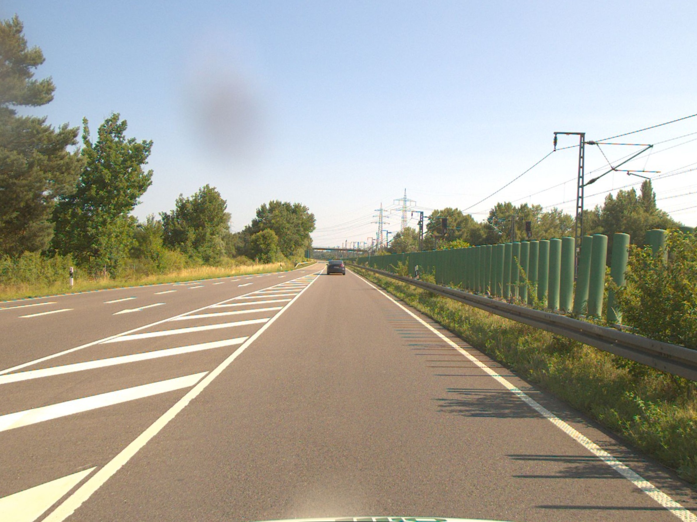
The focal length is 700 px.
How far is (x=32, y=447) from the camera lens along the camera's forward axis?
5684 millimetres

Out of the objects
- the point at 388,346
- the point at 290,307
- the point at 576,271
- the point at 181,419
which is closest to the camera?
the point at 181,419

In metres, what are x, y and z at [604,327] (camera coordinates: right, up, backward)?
(3.33, -0.83, -9.12)

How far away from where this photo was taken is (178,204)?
6421 cm

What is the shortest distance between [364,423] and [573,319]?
4889 millimetres

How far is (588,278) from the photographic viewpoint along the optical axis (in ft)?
36.4

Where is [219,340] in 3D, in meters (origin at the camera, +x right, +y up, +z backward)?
(-2.39, -1.41, -13.12)

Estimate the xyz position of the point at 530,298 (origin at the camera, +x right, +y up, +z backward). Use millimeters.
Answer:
(3575, -698, -13816)

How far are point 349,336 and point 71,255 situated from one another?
2605 centimetres

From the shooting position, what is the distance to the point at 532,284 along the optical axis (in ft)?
42.3

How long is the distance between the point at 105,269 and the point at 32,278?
8841 millimetres

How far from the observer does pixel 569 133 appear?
36821 mm

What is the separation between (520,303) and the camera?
13.8 metres

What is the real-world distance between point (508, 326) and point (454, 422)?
8335 mm

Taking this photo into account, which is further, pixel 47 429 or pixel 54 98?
pixel 54 98

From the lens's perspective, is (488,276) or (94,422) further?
(488,276)

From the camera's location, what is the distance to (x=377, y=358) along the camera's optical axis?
11.0 meters

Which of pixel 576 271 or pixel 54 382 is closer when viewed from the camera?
pixel 54 382

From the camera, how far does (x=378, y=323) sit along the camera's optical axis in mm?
17052

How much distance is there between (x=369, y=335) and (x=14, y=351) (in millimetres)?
6502

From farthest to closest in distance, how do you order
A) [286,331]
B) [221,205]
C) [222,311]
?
[221,205] > [222,311] > [286,331]

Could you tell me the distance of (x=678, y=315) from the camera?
7330 mm

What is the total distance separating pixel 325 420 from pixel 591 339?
4.57 m
